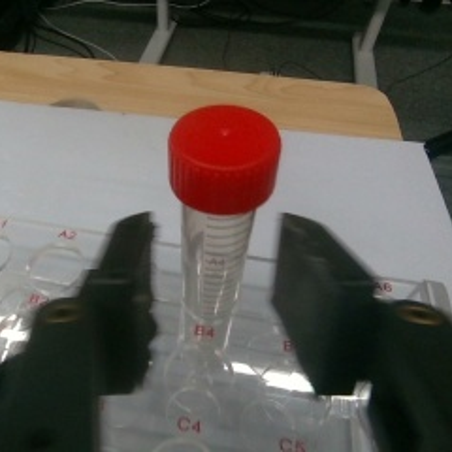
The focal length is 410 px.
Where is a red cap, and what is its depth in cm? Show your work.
Position in the image: (223, 136)
Endpoints: (170, 160), (277, 160)
Size in the image = 277 - 170 = 107 px
Real size: about 1.9 cm
Distance = focal length * real size / size in the image = 410 * 1.9 / 107 = 7.3 cm
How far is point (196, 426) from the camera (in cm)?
15.2
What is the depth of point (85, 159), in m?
0.26
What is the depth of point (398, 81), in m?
1.39
